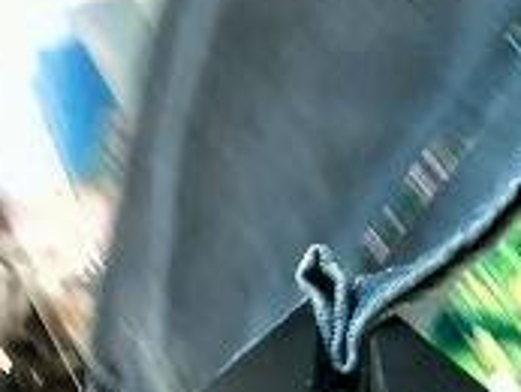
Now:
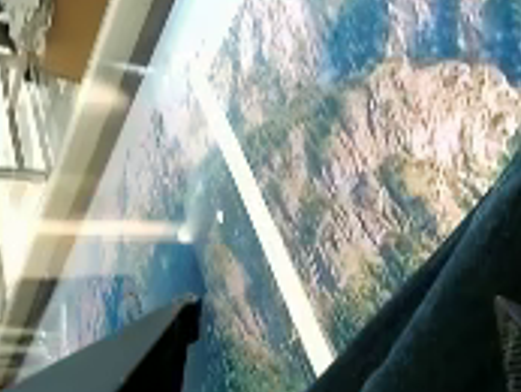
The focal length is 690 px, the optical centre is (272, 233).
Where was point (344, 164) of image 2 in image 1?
out of view
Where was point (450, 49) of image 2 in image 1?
out of view
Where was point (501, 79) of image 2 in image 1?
out of view
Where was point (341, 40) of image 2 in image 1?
out of view
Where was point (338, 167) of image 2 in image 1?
out of view
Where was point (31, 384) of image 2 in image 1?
on the gripper
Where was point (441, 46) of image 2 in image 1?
out of view
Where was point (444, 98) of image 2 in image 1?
out of view
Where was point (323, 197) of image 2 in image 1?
out of view
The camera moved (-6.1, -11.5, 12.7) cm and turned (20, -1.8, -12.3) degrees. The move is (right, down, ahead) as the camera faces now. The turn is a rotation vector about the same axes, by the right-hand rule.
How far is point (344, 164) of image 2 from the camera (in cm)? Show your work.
Match in image 1: out of view, so can't triangulate
Depth: about 45.9 cm
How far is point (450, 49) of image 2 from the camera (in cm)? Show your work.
Match in image 1: out of view, so can't triangulate
Depth: about 39.1 cm
